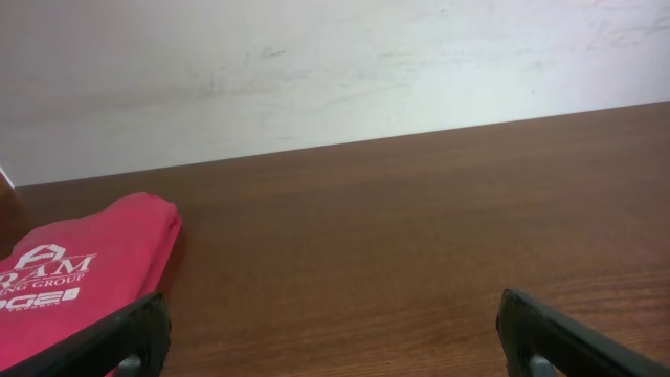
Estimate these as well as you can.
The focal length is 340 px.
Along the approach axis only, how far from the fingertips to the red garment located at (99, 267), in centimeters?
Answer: Approx. 19.2 centimeters.
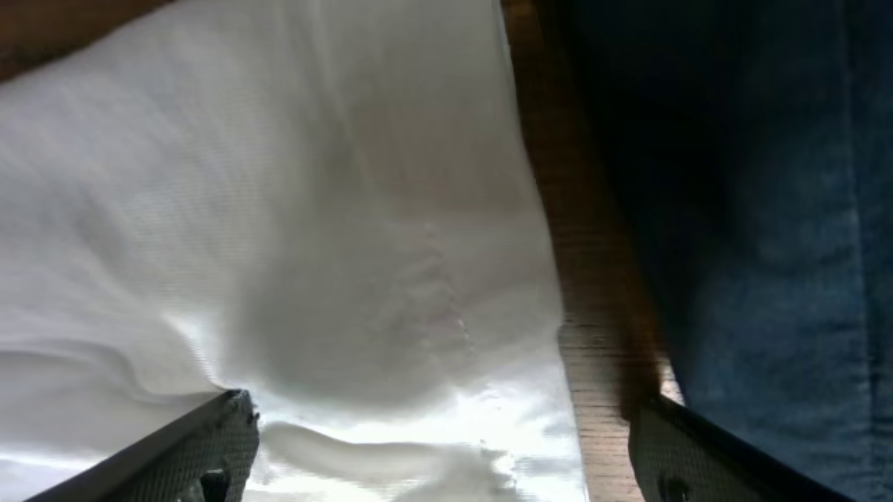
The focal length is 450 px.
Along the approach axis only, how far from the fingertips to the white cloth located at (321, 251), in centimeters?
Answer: Approx. 0.8 centimeters.
